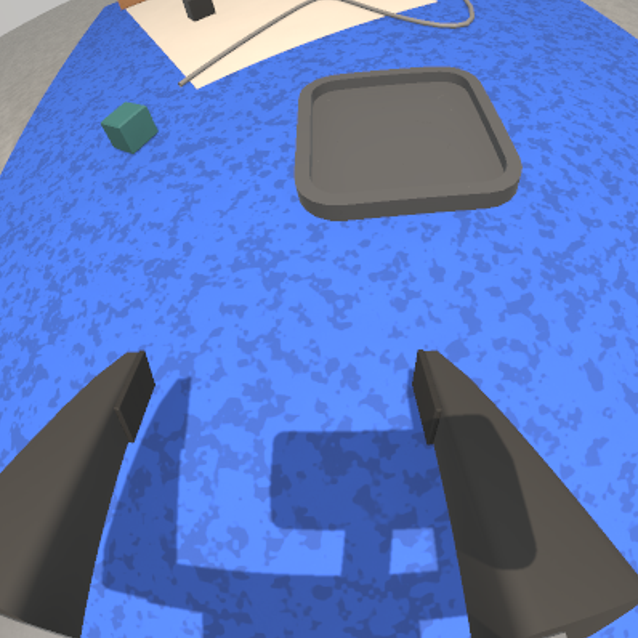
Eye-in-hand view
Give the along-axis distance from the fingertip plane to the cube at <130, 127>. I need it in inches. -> 7.0 inches from the fingertips.
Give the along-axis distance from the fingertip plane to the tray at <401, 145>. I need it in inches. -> 5.3 inches from the fingertips.
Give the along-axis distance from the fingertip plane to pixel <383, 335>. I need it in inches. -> 1.4 inches from the fingertips.
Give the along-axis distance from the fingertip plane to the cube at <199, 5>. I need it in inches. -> 15.7 inches from the fingertips.
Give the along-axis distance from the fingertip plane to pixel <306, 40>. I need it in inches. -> 11.3 inches from the fingertips.
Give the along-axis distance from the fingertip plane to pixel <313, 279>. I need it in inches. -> 2.5 inches from the fingertips.
